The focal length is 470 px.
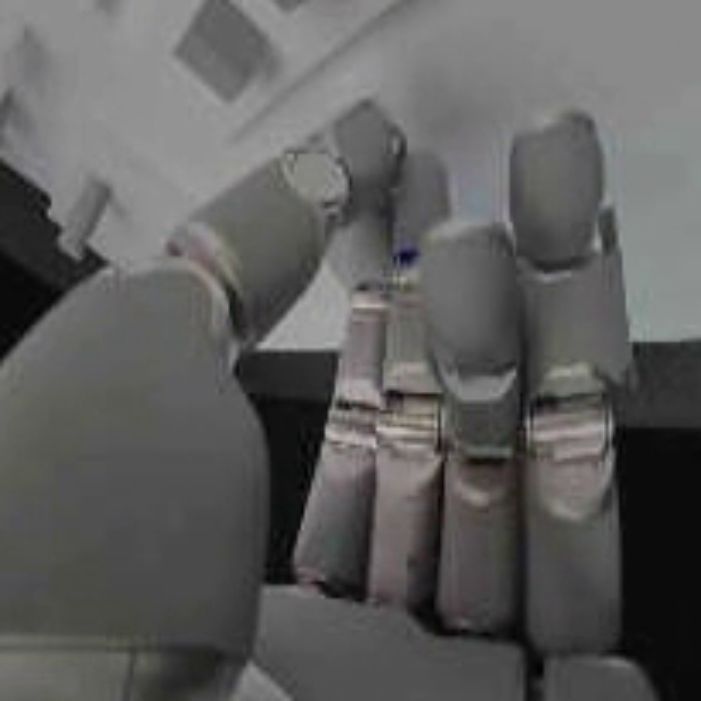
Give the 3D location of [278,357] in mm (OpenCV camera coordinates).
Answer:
(-72, 6, 461)

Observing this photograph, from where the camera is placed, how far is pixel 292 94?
5.86 inches

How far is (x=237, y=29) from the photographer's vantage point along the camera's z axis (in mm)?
116

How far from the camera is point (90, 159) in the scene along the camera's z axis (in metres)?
0.21

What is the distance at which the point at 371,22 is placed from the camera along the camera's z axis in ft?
0.39

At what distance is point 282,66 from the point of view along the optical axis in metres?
0.13

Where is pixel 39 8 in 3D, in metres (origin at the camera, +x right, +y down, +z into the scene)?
(-0.123, -0.113, 0.140)

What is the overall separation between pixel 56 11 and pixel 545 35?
0.18 meters

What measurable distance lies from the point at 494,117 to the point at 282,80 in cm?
6.7

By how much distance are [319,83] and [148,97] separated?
0.268 ft

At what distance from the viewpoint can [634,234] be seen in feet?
0.49

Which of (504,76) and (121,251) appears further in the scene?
(121,251)

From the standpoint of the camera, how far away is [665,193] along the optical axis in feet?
0.43

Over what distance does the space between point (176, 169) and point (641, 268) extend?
0.21 metres

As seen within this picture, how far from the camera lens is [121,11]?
0.450ft

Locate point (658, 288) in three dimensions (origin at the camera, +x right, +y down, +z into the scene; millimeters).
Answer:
(124, -18, 166)

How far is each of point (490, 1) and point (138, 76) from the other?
134 millimetres

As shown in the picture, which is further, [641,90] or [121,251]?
[121,251]

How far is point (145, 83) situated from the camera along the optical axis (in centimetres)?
16.3

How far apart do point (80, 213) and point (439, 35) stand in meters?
0.20
